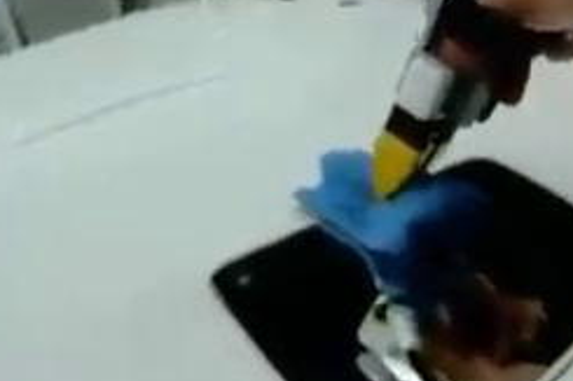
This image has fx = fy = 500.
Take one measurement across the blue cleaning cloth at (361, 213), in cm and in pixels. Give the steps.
Physical size ≈ 10.9 cm
Edge pixels: (302, 189), (462, 254)
Size in pixels = sqrt((462 - 302)^2 + (254 - 189)^2) = 173 px
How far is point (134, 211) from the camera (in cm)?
33.9
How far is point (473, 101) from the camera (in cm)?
24.3
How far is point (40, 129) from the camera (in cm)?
48.7
